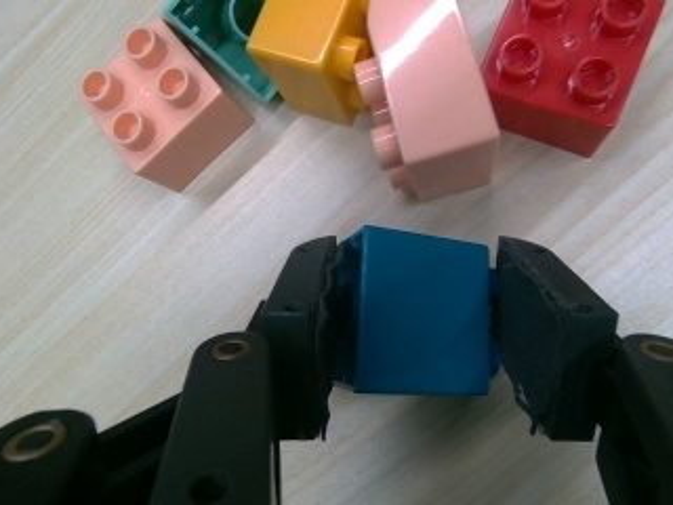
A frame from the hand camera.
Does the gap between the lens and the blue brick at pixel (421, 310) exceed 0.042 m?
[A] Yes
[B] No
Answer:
[A]
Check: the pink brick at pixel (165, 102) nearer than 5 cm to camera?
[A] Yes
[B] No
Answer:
[B]
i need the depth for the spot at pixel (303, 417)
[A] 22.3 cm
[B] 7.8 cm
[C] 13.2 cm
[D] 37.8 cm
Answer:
[B]
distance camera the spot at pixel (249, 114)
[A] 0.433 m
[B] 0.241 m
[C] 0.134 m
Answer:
[C]
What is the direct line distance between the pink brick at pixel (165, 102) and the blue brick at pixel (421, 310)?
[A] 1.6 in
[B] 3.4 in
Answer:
[B]
